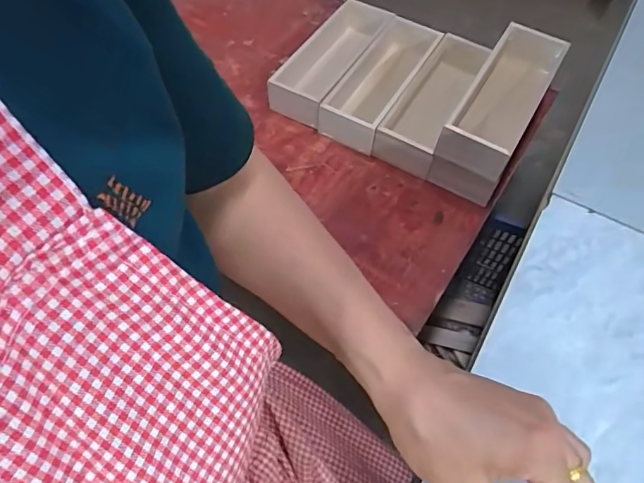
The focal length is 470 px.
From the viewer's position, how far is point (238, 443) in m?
0.161

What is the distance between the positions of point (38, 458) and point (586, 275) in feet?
1.372

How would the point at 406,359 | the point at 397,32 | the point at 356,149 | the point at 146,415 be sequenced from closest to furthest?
1. the point at 146,415
2. the point at 406,359
3. the point at 356,149
4. the point at 397,32

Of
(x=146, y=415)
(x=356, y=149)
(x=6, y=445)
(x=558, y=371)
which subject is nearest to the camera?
(x=6, y=445)

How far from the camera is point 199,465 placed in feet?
0.483

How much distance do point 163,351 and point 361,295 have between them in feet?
0.523

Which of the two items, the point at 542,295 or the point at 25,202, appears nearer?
the point at 25,202

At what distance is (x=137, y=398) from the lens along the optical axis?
0.136 metres

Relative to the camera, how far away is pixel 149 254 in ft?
0.455

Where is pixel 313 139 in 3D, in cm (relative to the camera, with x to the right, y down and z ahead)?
(-1.4, -17.2, 78.7)

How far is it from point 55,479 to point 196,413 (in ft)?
0.133

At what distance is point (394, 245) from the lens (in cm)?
69.1

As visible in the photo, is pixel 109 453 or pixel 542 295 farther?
pixel 542 295

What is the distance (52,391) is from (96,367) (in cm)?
1.2

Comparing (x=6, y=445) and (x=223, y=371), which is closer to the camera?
(x=6, y=445)

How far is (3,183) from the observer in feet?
0.381

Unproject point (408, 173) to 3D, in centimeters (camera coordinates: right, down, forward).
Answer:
(14.1, -11.2, 76.3)

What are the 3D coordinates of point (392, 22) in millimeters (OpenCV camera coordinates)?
(134, -415, 881)

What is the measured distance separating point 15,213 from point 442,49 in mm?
886

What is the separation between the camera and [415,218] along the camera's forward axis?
72.0 cm

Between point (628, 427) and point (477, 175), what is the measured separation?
0.417 meters

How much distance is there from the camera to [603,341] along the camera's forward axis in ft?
1.234

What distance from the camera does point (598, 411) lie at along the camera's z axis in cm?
35.0
